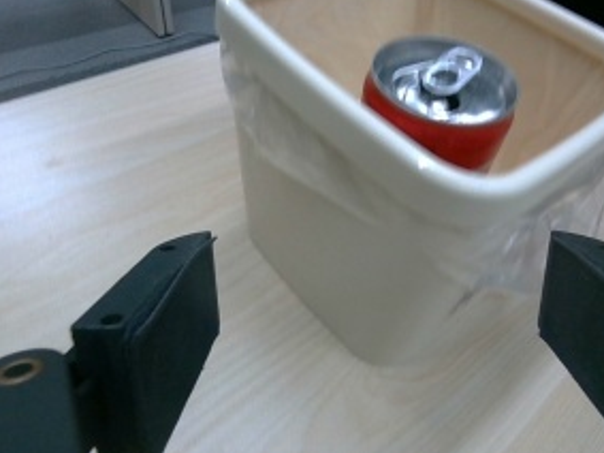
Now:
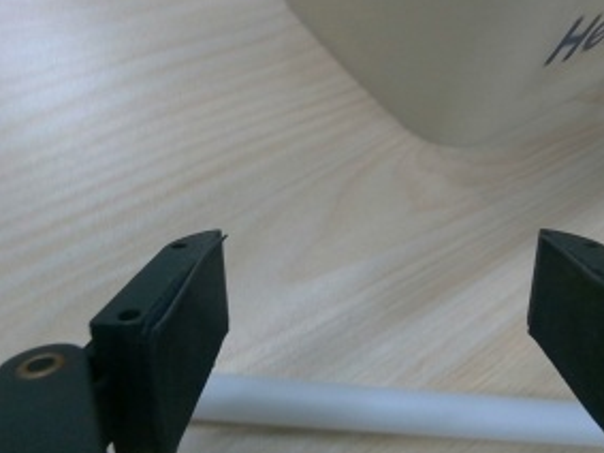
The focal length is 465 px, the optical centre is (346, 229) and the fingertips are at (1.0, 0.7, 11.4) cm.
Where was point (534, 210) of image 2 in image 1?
[456, 418]
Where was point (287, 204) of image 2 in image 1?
[267, 448]
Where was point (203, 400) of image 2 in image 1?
out of view
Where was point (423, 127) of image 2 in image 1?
[367, 349]
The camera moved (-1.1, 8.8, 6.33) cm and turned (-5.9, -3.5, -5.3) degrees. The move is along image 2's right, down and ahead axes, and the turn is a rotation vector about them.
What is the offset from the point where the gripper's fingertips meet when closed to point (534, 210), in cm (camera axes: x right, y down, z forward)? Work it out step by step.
In image 1: (456, 418)
Lens distortion: small
Without the rotation = (456, 418) rotated by (5.9, 3.5, 5.3) degrees = (466, 377)
Parallax in y = 377 - 210 = 167 px
Pixels from centre = 377 - 229 = 148 px
Depth = (focal length * move down - pixels from centre * move ahead) / parallax = (465 * 8.8 - 148 * 6.33) / 167 = (4092 - 936.84) / 167 = 3155.16 / 167 = 18.9 cm
Right of the camera = (x - centre x) * depth / focal length = (534 - 346) * 18.9 / 465 = 7.6 cm
Down from the camera = (y - centre y) * depth / focal length = (210 - 229) * 18.9 / 465 = -0.8 cm
Offset = (right, down, depth) - fingertips = (7.6, -0.8, 18.9) - (1.0, 0.7, 11.4) = (6.6, -1.5, 7.5) cm
If I closed now, would that point be between the fingertips? no
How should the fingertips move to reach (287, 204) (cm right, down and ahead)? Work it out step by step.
In image 1: (267, 448)
Lens distortion: small
Without the rotation = (267, 448) rotated by (5.9, 3.5, 5.3) degrees = (282, 384)
Parallax in y = 384 - 204 = 180 px
Pixels from centre = 384 - 229 = 155 px
Depth = (focal length * move down - pixels from centre * move ahead) / parallax = (465 * 8.8 - 155 * 6.33) / 180 = (4092 - 981.15) / 180 = 3110.85 / 180 = 17.3 cm
Right of the camera = (x - centre x) * depth / focal length = (287 - 346) * 17.3 / 465 = -2.2 cm
Down from the camera = (y - centre y) * depth / focal length = (204 - 229) * 17.3 / 465 = -0.9 cm
Offset = (right, down, depth) - fingertips = (-2.2, -0.9, 17.3) - (1.0, 0.7, 11.4) = (-3.2, -1.6, 5.9) cm
If I closed now, would that point be between the fingertips? no
